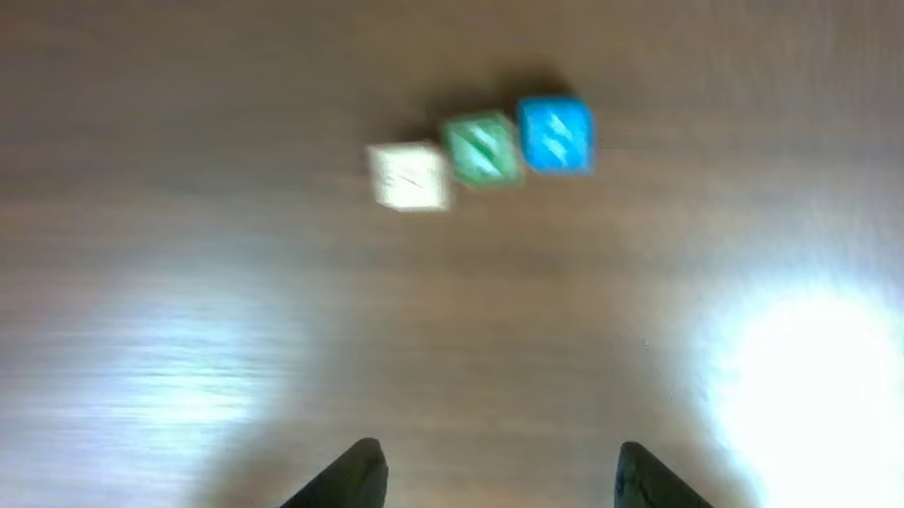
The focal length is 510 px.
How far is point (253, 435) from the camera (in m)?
0.385
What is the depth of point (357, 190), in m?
0.309
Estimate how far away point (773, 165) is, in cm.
27.9
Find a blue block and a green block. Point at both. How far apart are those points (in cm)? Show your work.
Blue block: at (555, 116), depth: about 24.8 cm
Green block: at (481, 146), depth: about 25.8 cm
Difference across the image: about 3.8 cm
Depth difference = 25.8 - 24.8 = 1.0 cm
Straight-line distance = sqrt(difference across the image^2 + depth difference^2) = sqrt(3.8^2 + 1.0^2) = 3.9 cm
